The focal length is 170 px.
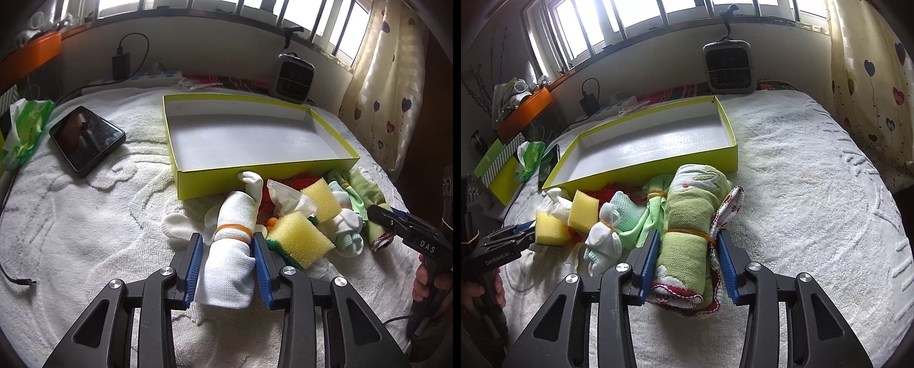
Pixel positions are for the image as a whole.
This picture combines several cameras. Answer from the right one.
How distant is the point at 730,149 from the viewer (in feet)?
0.513

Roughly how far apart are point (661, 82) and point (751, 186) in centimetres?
49.1

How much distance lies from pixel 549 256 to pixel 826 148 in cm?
39.1

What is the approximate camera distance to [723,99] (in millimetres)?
338

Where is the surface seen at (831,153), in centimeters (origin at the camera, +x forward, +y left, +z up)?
(16.4, -18.9, 4.8)

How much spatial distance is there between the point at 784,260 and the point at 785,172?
0.319ft

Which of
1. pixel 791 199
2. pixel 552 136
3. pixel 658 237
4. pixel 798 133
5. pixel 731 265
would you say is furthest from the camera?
pixel 552 136

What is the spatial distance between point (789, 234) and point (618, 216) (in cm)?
14.5

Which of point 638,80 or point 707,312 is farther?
point 638,80

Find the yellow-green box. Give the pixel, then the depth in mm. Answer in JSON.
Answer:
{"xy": [641, 167], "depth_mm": 172}

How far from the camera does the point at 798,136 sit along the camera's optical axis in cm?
19.9

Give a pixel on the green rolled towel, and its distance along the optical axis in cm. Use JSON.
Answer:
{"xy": [687, 237], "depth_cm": 10.0}

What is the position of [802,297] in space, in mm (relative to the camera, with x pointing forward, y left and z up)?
(51, -50, -45)

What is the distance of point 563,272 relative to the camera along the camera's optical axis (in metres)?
0.127

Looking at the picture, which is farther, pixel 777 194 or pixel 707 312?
pixel 777 194

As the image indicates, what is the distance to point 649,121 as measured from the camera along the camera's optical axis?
0.930 ft

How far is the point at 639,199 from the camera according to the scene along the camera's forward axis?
0.174 m

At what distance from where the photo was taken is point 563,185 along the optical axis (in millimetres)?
189

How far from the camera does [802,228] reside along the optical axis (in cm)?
12.2
